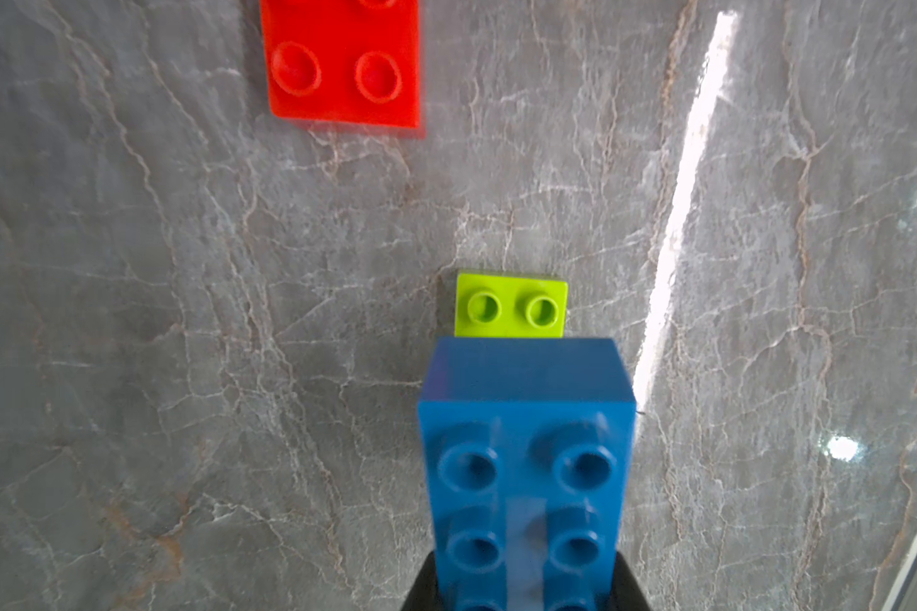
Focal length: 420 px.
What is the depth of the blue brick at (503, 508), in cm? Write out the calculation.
Real size ~ 3.1 cm
Endpoints: (431, 508), (622, 508)
Size in pixels = 622 - 431 = 191 px
Depth = focal length * real size / size in pixels = 420 * 3.1 / 191 = 6.8 cm
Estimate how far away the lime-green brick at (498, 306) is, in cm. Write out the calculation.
Real size ~ 3.0 cm
Endpoints: (456, 304), (565, 311)
Size in pixels = sqrt((565 - 456)**2 + (311 - 304)**2) = 109 px
Depth = focal length * real size / size in pixels = 420 * 3.0 / 109 = 11.6 cm
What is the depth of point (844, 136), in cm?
12.7
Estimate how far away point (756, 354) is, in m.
0.14
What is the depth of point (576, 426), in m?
0.06
